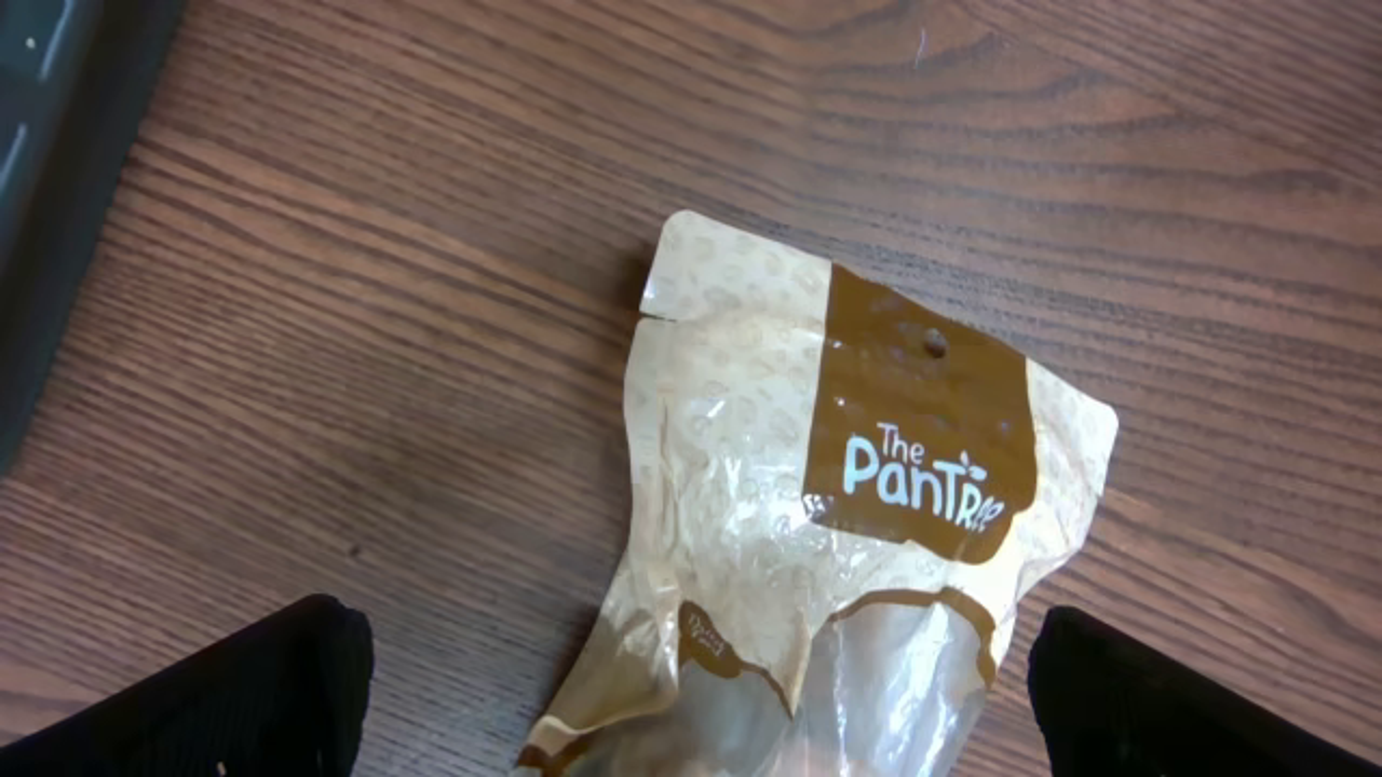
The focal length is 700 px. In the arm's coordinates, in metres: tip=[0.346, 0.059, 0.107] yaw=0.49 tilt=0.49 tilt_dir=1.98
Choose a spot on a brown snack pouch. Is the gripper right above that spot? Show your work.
Brown snack pouch: pixel (871, 456)
Going straight down, the gripper lands at: (675, 547)
Offset right in the picture ≈ 0.044 m
Offset up in the picture ≈ 0.022 m
Picture right, in the arm's axes = (cos(yaw), sin(yaw)) = (cos(0.49), sin(0.49)) = (0.882, 0.471)
Picture up, in the arm's axes = (-sin(yaw), cos(yaw)) = (-0.471, 0.882)
Move = offset right × picture right + offset up × picture up = 0.044 × (0.882, 0.471) + 0.022 × (-0.471, 0.882) = (0.028, 0.040) m
New position = tip + move = (0.346, 0.059) + (0.028, 0.040) = (0.374, 0.099) m
Length of the move = √(0.028² + 0.040²) = 0.049 m
Lined up (within 0.02 m)? 0.049 ≥ 0.02, so no
